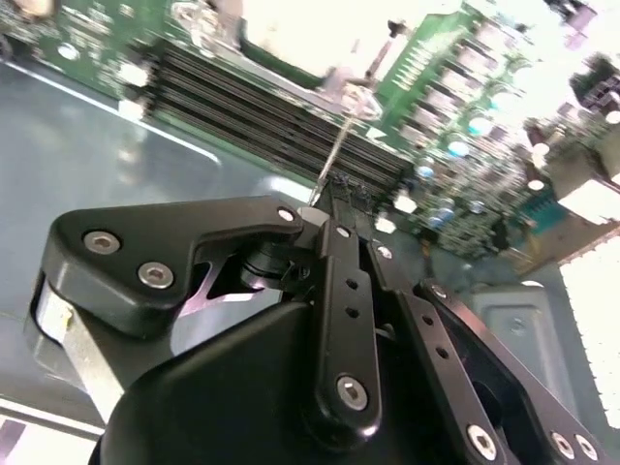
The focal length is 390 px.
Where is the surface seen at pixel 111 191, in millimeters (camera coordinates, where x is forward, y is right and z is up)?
(179, -92, 18)

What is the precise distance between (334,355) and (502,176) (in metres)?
0.17

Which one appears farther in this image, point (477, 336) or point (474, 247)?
point (474, 247)

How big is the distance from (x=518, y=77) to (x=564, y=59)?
19mm

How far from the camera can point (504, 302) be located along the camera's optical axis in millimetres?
190

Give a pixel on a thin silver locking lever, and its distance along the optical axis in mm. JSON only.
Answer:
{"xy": [337, 145], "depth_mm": 203}

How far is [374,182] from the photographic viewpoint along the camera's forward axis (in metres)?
0.21

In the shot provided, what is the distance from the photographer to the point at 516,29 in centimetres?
14.9

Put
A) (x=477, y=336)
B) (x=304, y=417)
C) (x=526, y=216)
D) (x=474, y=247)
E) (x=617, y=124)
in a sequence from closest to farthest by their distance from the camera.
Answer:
(x=304, y=417)
(x=477, y=336)
(x=617, y=124)
(x=526, y=216)
(x=474, y=247)

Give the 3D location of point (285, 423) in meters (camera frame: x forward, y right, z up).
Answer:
(0.060, -0.004, -0.031)

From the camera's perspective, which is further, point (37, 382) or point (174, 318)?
point (37, 382)

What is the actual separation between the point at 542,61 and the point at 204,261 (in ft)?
0.51

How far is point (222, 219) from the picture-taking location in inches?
3.77

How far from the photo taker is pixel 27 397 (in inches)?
4.81

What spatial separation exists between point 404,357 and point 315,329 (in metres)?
0.02

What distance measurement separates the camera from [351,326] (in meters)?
0.08

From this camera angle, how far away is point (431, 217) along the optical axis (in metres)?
0.22

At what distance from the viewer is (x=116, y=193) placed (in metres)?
0.18
